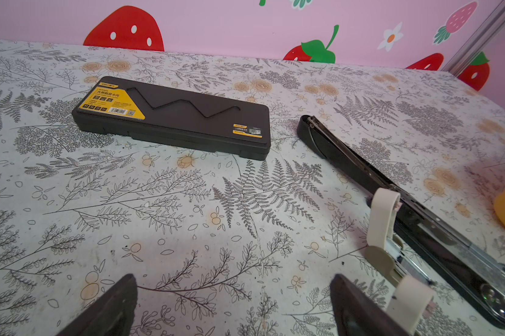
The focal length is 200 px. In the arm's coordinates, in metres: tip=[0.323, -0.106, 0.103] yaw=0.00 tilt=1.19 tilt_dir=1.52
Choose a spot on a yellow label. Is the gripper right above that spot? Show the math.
Yellow label: pixel (110, 102)
Where the gripper would land: (218, 317)
Offset right in the picture ≈ -0.150 m
Offset up in the picture ≈ 0.213 m
Picture right, in the arm's axes = (cos(yaw), sin(yaw)) = (cos(0.00), sin(0.00)) = (1.000, 0.000)
Picture up, in the arm's axes = (-sin(yaw), cos(yaw)) = (0.000, 1.000)
Move = offset right * picture right + offset up * picture up = -0.150 * (1.000, 0.000) + 0.213 * (0.000, 1.000) = (-0.150, 0.213) m
New position = tip + move = (0.323, -0.106) + (-0.150, 0.213) = (0.173, 0.107) m
Length of the move = sqrt((-0.150)^2 + 0.213^2) = 0.261 m
Lined up (within 0.02 m)? 0.261 >= 0.02, so no
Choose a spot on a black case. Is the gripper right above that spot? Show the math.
Black case: pixel (189, 119)
Where the gripper would land: (218, 317)
Offset right in the picture ≈ -0.048 m
Offset up in the picture ≈ 0.198 m
Picture right, in the arm's axes = (cos(yaw), sin(yaw)) = (cos(0.00), sin(0.00)) = (1.000, 0.000)
Picture up, in the arm's axes = (-sin(yaw), cos(yaw)) = (0.000, 1.000)
Move = offset right * picture right + offset up * picture up = -0.048 * (1.000, 0.000) + 0.198 * (0.000, 1.000) = (-0.048, 0.198) m
New position = tip + move = (0.323, -0.106) + (-0.048, 0.198) = (0.275, 0.092) m
Length of the move = sqrt((-0.048)^2 + 0.198^2) = 0.204 m
Lined up (within 0.02 m)? 0.204 >= 0.02, so no
